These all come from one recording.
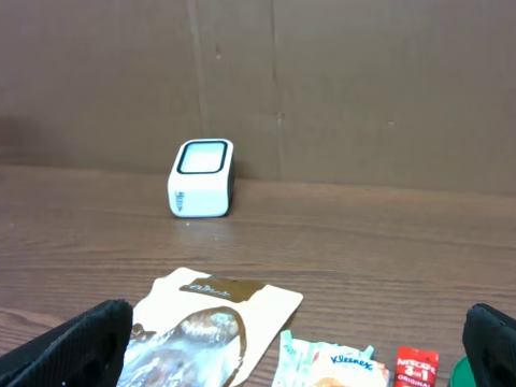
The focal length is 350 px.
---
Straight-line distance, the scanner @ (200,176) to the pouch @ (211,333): 25.5 cm.
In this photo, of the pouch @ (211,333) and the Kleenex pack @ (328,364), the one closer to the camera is the Kleenex pack.
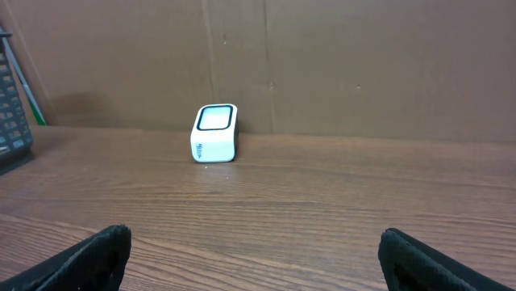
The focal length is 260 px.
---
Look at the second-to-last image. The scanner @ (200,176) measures 9.5 cm across.
